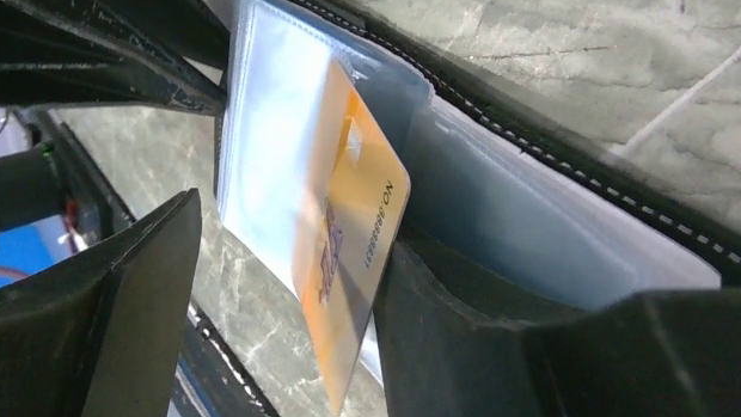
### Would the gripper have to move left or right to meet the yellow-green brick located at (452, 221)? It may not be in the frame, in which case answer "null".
null

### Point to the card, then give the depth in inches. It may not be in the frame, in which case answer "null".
(359, 214), 5 in

